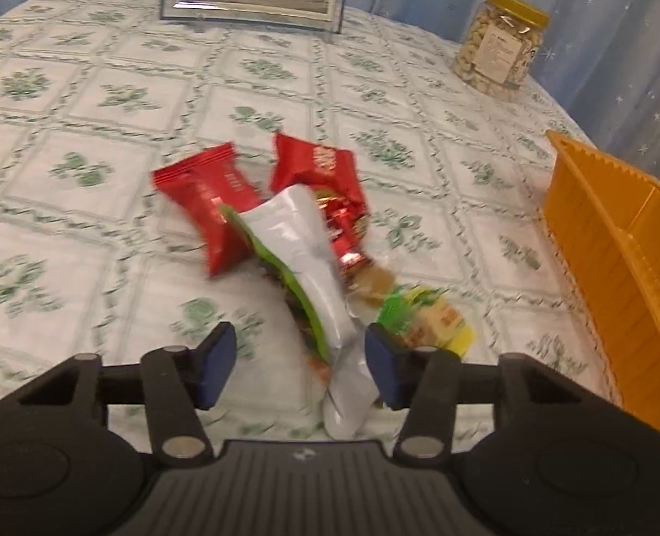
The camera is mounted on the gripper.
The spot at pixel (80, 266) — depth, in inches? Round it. About 7 inches
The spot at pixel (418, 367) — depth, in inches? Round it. About 4 inches
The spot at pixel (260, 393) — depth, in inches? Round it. About 7 inches
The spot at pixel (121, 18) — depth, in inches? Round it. About 13 inches
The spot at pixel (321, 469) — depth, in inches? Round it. About 2 inches
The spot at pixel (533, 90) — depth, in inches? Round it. About 22 inches
